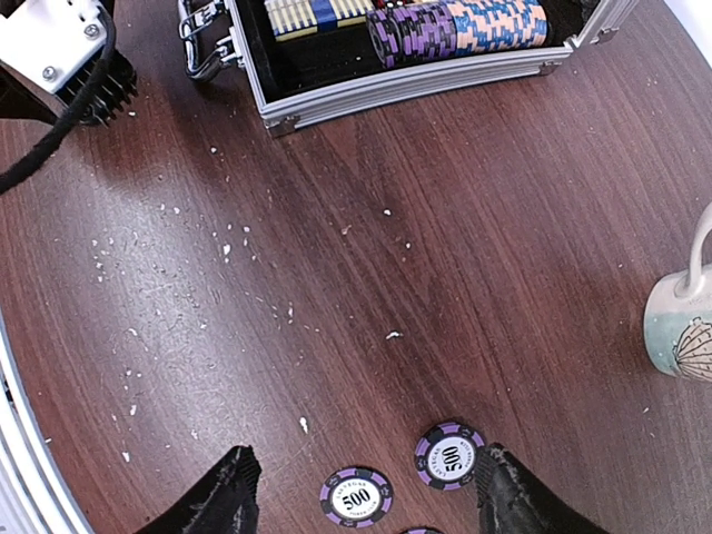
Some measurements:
1. Measure the surface at (45, 374) to the surface at (625, 505), straight line.
My estimate is 41.7 centimetres.
2. Measure the surface at (322, 414) to the surface at (216, 201), straight line.
My estimate is 13.2 centimetres.
3. Measure the surface at (611, 266) to the surface at (652, 294), straight line.
My estimate is 4.3 centimetres.
4. what depth is the surface at (625, 505) at
About 19.1 centimetres from the camera.
5. How far does the surface at (265, 316) lie from the point of view of this shot?
19.6 centimetres.
6. Compute the depth of the surface at (216, 201) in camera coordinates.
Maybe 20.2 centimetres.
